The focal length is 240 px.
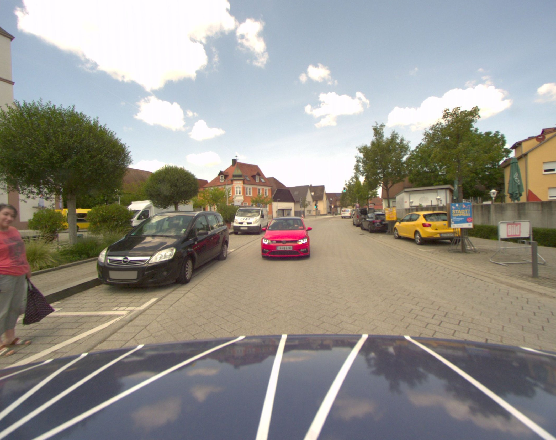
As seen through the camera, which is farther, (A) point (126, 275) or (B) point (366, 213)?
(B) point (366, 213)

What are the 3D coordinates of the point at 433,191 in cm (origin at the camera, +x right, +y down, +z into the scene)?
(1417, -255, 2127)

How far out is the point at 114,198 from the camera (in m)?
40.3

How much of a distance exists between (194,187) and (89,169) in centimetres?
717

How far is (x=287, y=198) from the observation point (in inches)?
2395

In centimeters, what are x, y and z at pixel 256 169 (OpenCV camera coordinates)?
(-512, -1200, 5696)

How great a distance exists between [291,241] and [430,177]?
1855 inches

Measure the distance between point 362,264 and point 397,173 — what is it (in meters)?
8.93

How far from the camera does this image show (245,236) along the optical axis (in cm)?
1623

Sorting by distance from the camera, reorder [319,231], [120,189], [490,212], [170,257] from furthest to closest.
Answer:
[319,231], [490,212], [120,189], [170,257]

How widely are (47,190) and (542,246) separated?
16671 millimetres

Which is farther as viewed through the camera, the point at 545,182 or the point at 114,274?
the point at 545,182

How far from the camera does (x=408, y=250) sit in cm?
993

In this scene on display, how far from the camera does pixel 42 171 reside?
6489 millimetres

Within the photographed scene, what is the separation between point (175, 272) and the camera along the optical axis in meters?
4.82

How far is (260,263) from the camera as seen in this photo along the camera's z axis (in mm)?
8092

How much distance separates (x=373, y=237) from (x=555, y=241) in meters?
7.70

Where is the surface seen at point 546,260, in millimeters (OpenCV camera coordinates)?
(7936, 1192, 6840)

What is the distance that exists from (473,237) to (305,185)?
6008 cm

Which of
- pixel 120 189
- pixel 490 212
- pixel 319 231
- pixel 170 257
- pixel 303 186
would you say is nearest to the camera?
pixel 170 257

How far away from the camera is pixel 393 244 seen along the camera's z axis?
11559 mm

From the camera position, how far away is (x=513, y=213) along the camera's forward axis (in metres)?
10.4

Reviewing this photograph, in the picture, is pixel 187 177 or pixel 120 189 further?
pixel 187 177
